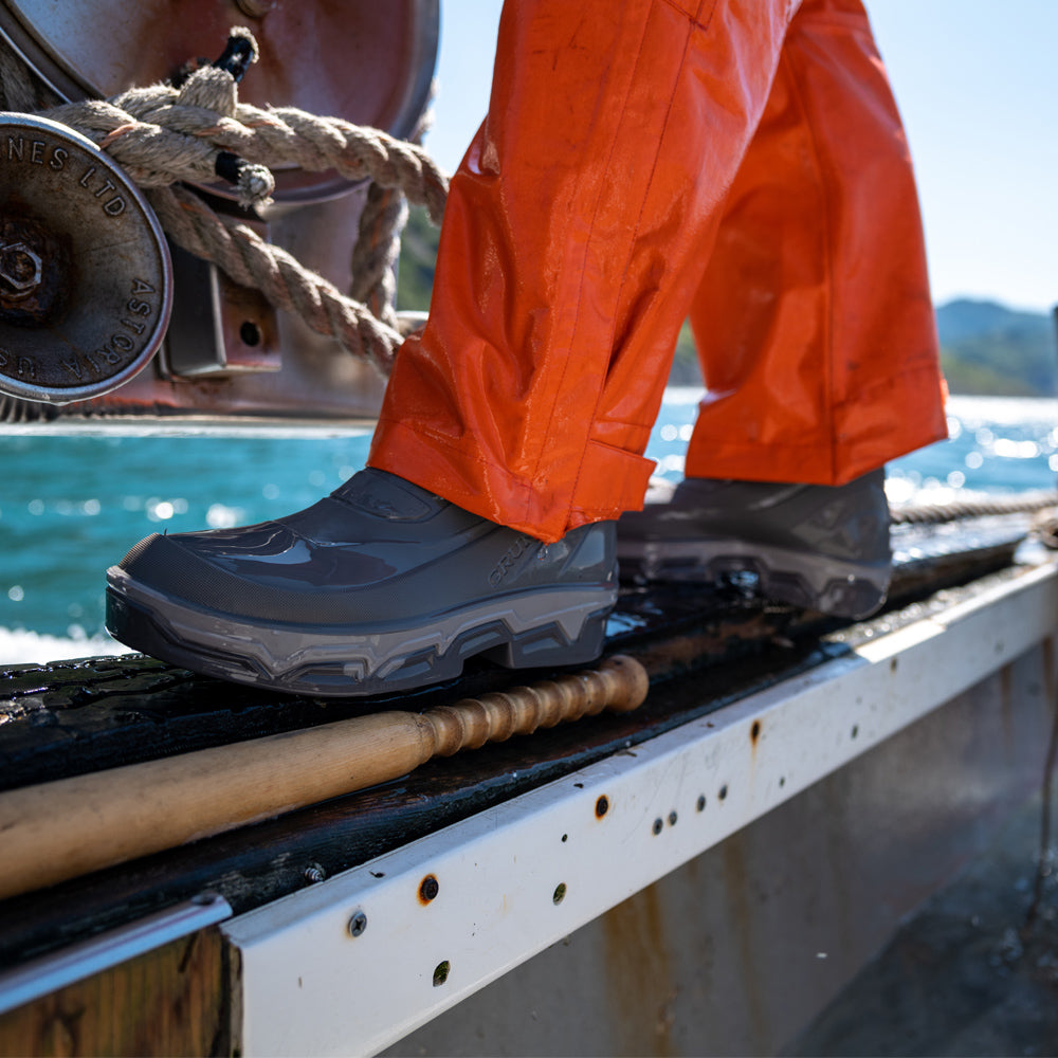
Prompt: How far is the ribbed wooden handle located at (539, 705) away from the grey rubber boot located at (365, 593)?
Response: Looks like 0.124 metres.

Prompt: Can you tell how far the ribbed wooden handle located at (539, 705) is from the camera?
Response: Its depth is about 0.832 metres.

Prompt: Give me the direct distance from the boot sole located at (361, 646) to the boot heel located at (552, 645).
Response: Somewhere around 0.150 metres.

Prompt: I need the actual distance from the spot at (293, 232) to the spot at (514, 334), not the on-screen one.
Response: Approximately 0.447 metres.

